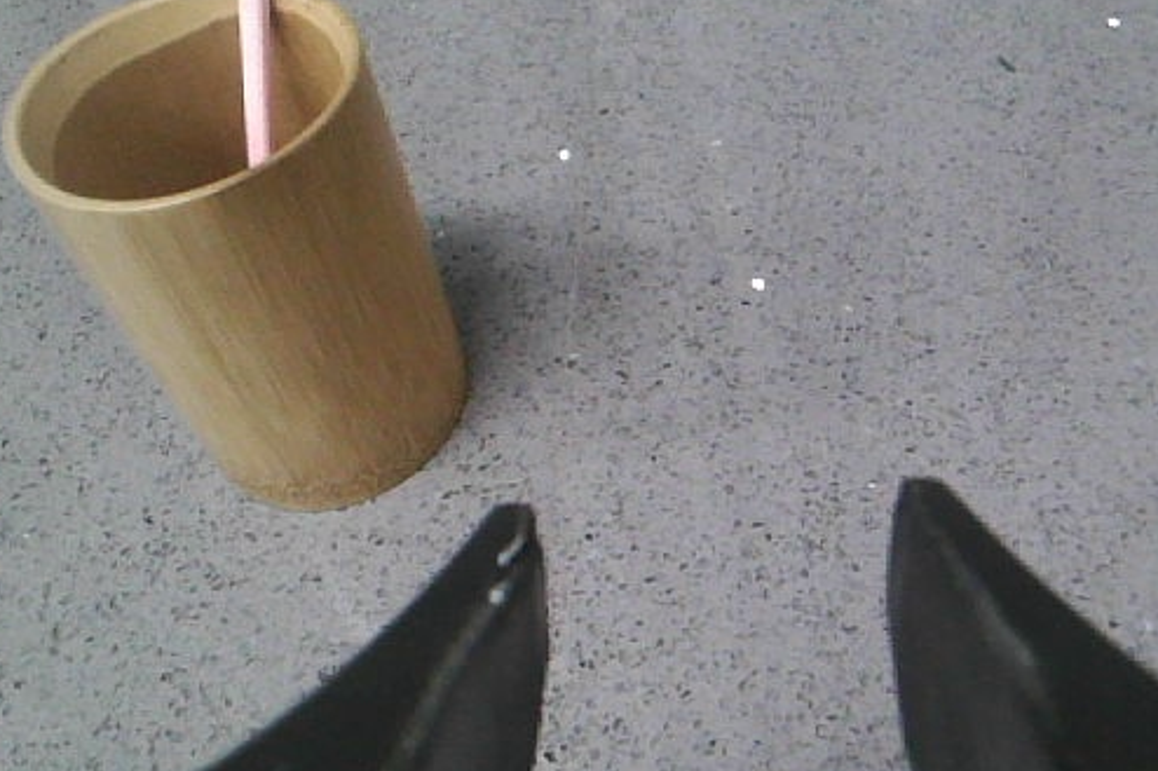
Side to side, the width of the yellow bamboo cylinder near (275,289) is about 7.7 centimeters.
